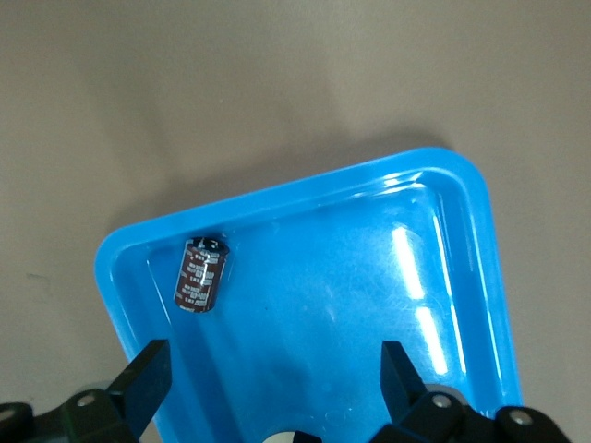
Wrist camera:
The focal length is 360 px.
fingertips to the dark brown capacitor under 7.3 centimetres? (yes/no) No
whats the distance to the blue tray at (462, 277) from the gripper fingers 14.5 centimetres
